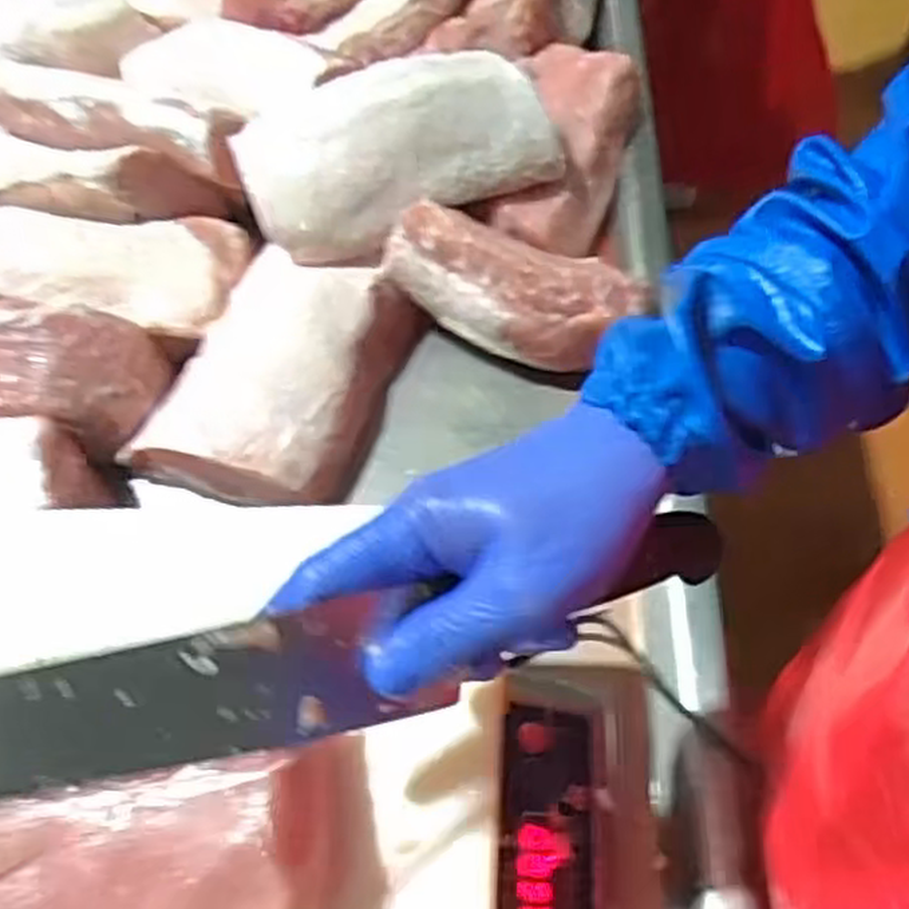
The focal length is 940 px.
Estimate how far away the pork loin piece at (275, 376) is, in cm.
62.7
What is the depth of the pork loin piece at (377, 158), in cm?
64.7
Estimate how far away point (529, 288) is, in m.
0.601
